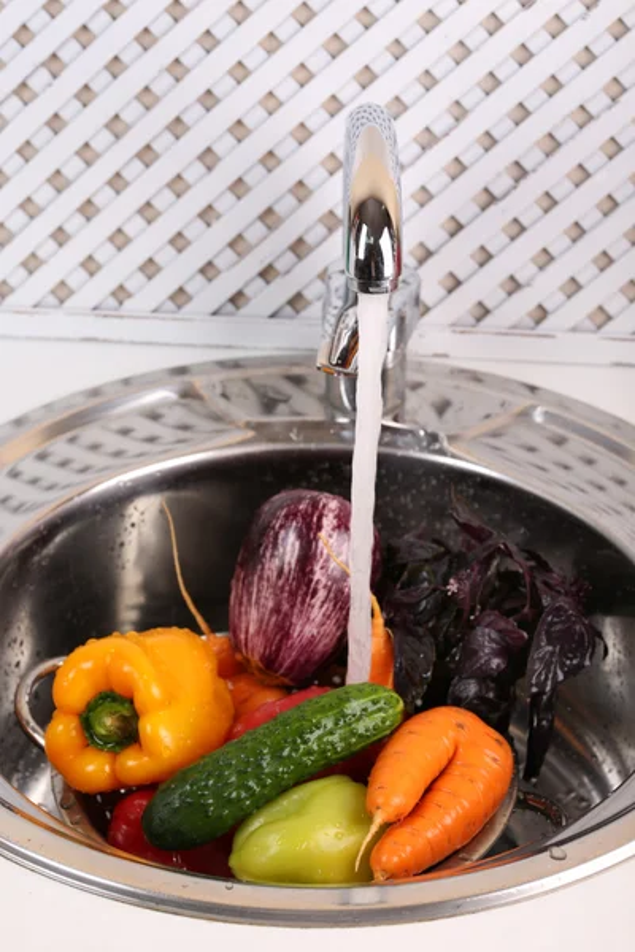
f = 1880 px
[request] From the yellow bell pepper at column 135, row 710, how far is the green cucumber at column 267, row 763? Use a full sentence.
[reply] The yellow bell pepper at column 135, row 710 and the green cucumber at column 267, row 763 sit about 10.2 centimetres from each other.
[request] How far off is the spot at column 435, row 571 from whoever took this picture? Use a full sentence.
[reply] Relative to the camera, the spot at column 435, row 571 sits at a depth of 109.8 centimetres.
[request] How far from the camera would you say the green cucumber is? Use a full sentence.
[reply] From the lens, the green cucumber is about 96.7 centimetres away.
